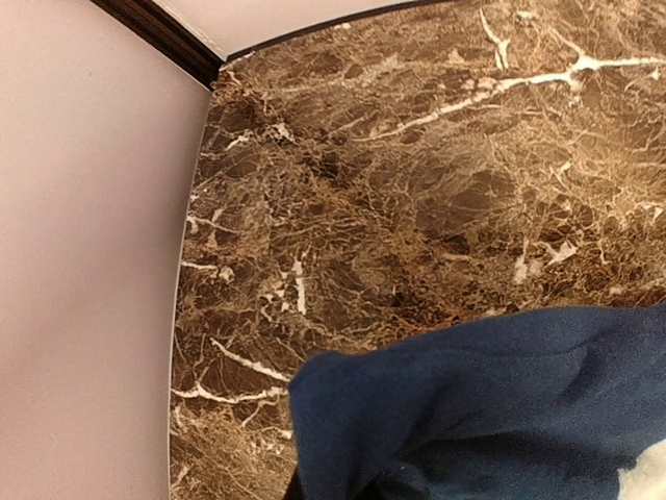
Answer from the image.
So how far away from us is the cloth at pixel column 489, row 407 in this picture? about 133 millimetres
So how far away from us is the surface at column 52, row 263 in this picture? about 239 millimetres
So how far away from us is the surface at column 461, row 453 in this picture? about 133 millimetres
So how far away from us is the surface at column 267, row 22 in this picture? about 334 millimetres
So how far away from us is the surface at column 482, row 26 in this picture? about 230 millimetres
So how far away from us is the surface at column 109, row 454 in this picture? about 253 millimetres
